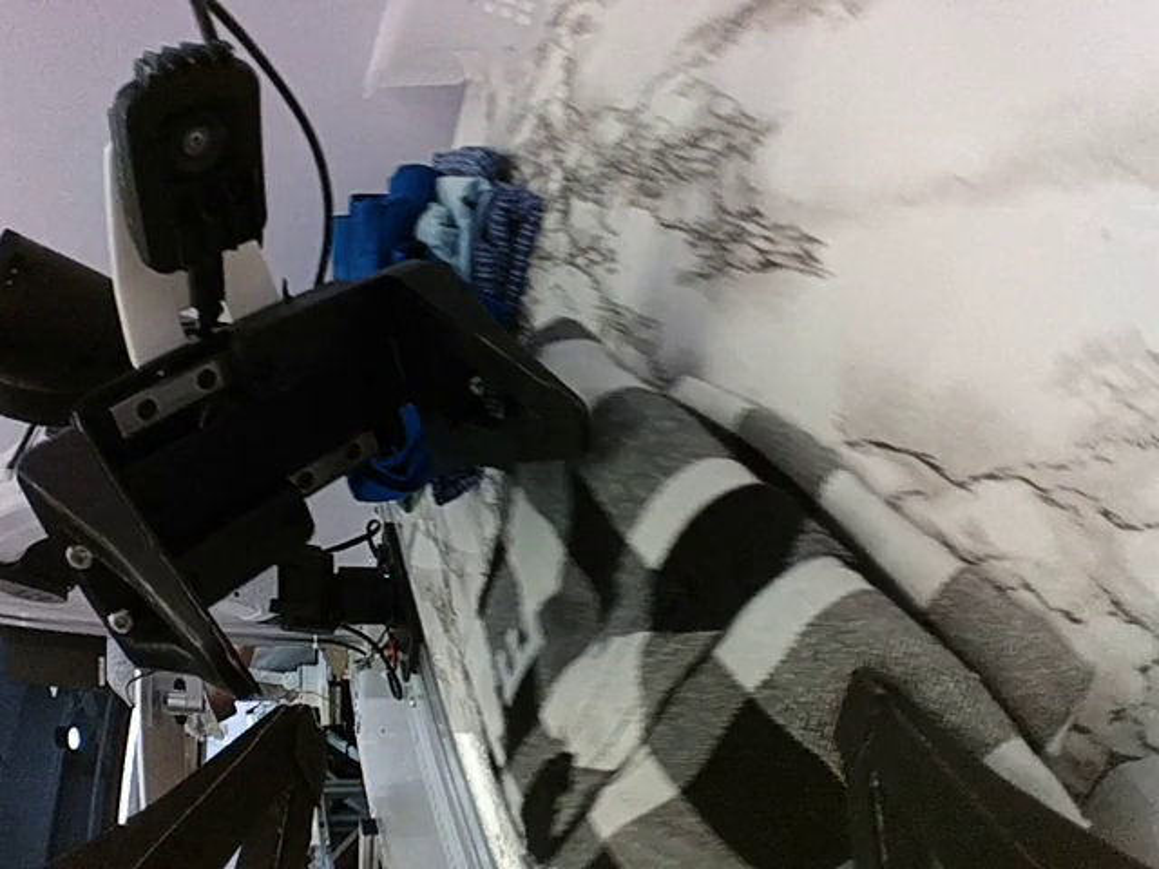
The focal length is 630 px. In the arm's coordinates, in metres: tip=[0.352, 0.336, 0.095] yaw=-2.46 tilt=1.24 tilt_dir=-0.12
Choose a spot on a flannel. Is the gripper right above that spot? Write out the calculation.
Flannel: at (725, 616)
Where the gripper would land: (748, 716)
Gap right in the picture ≈ -0.006 m
Gap up in the picture ≈ 0.020 m
Picture right, in the arm's axes = (cos(yaw), sin(yaw)) = (cos(-2.46), sin(-2.46)) = (-0.777, -0.630)
Picture up, in the arm's axes = (-sin(yaw), cos(yaw)) = (0.630, -0.777)
Move = gap right * picture right + gap up * picture up = -0.006 * (-0.777, -0.630) + 0.020 * (0.630, -0.777) = (0.017, -0.012) m
New position = tip + move = (0.352, 0.336) + (0.017, -0.012) = (0.369, 0.324) m
Distance to move = sqrt(0.017^2 + (-0.012)^2) = 0.021 m
Lined up (within 0.02 m)? 0.021 >= 0.02, so no
